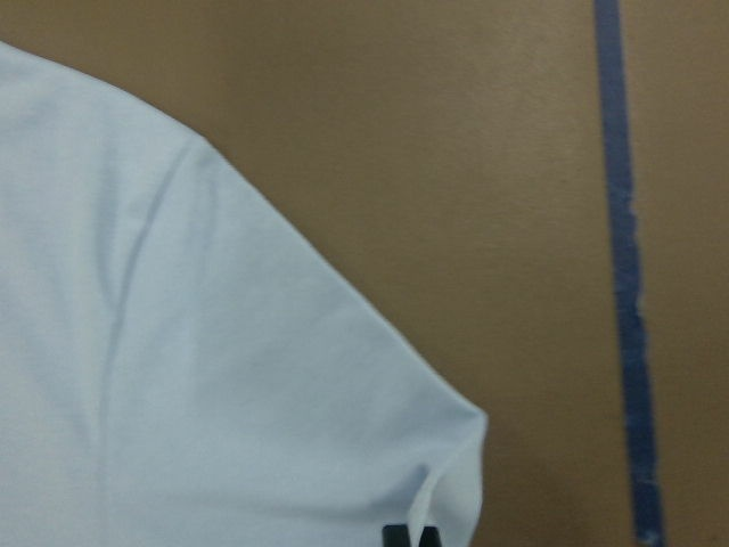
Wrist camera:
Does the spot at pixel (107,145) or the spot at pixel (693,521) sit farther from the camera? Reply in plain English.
That would be the spot at pixel (107,145).
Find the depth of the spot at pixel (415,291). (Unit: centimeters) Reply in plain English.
Close to 20.7 cm.
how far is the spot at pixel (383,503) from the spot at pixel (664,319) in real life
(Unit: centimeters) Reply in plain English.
Roughly 12.3 cm in a straight line.
